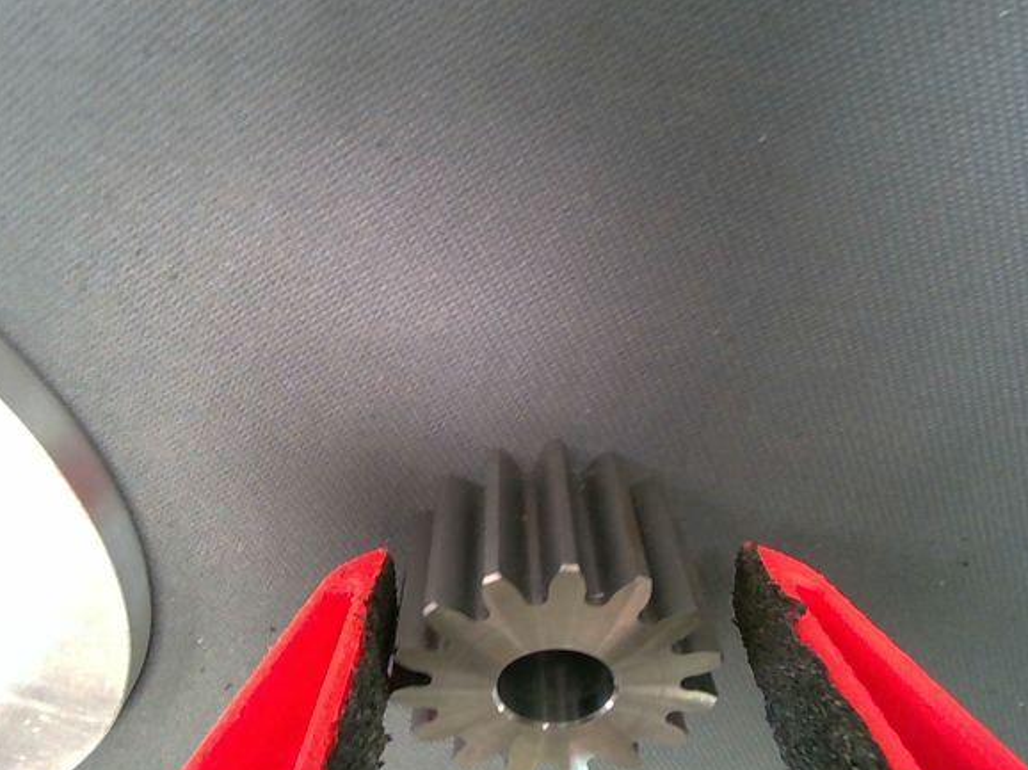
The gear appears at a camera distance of 3 in.
